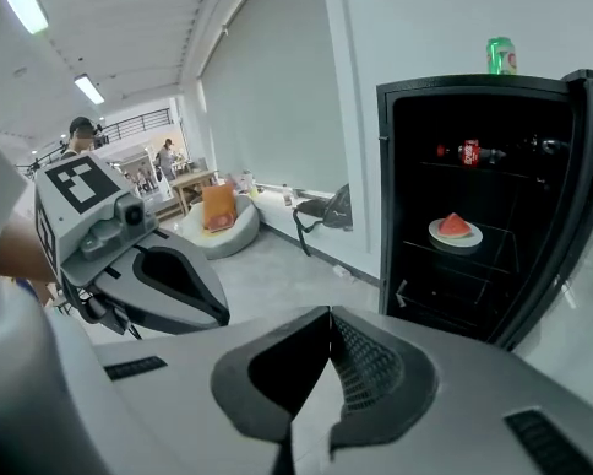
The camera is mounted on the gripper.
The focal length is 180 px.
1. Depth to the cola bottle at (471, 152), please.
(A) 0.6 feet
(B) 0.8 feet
(B) 0.8 feet
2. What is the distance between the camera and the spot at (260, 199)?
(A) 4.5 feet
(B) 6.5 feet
(B) 6.5 feet
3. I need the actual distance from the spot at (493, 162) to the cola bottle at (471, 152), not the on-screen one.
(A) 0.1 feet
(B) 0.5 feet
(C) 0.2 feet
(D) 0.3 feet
(C) 0.2 feet
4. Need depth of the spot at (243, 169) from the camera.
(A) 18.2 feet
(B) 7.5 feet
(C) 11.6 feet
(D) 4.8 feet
(B) 7.5 feet
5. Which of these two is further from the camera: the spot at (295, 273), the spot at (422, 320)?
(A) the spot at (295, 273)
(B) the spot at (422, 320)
(A) the spot at (295, 273)
